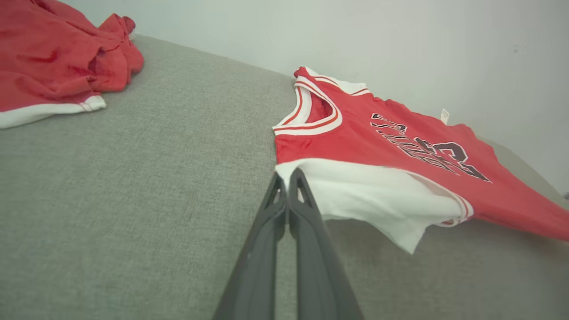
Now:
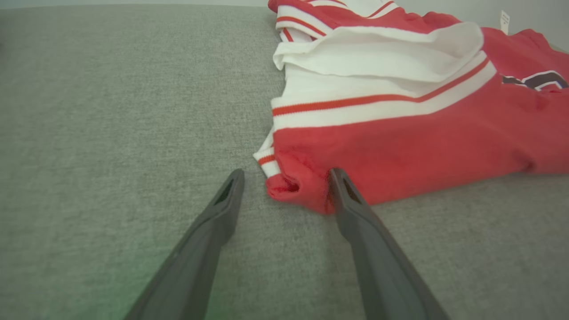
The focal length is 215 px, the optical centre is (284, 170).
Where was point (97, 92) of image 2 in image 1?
[202, 105]
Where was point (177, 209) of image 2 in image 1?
[236, 165]
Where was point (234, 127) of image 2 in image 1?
[269, 139]
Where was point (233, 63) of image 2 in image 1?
[274, 109]
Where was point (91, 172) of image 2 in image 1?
[198, 139]
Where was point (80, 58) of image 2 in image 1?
[193, 85]
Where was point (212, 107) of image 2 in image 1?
[260, 127]
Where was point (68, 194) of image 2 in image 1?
[187, 145]
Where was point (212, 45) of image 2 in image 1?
[264, 96]
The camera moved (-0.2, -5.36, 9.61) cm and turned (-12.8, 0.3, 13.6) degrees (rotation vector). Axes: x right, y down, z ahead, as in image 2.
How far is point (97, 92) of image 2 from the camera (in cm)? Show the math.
In image 1: (202, 105)
Lens distortion: too large to triangulate
Depth by eye ≈ 12.3 cm
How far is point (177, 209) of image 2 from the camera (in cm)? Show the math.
In image 1: (236, 165)
Lens distortion: small
With the camera's turn undone = (236, 165) rotated by (12.8, -0.3, -13.6) degrees = (228, 128)
Parallax in y = 128 − 209 = -81 px
Pixels from centre = 128 − 170 = -42 px
Depth = (focal length × move down − pixels from centre × move ahead) ÷ parallax = (215 × (-5.36) − (-42) × 9.61) ÷ (-81) = (-1152.4 − (-403.62)) ÷ (-81) = -748.78 ÷ (-81) = 9.2 cm
